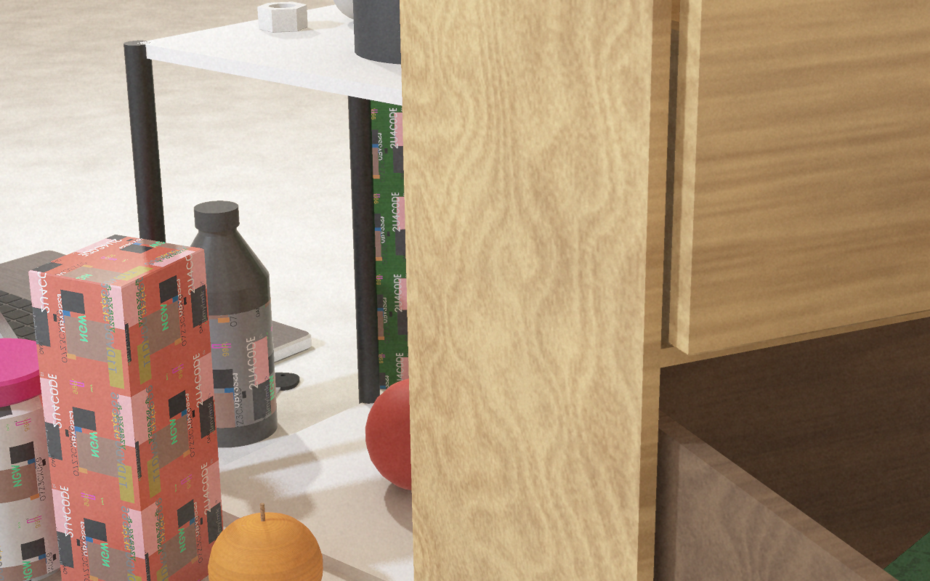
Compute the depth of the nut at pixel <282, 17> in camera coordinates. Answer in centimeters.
95 centimeters.
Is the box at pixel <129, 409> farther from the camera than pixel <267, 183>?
No.
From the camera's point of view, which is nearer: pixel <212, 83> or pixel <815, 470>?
Pixel <815, 470>.
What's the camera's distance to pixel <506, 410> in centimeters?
63 centimeters.
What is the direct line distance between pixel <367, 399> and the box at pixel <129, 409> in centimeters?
32 centimeters.
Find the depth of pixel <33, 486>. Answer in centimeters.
91 centimeters.
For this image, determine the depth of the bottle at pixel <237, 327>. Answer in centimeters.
108 centimeters.
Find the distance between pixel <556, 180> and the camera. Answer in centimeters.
56 centimeters.
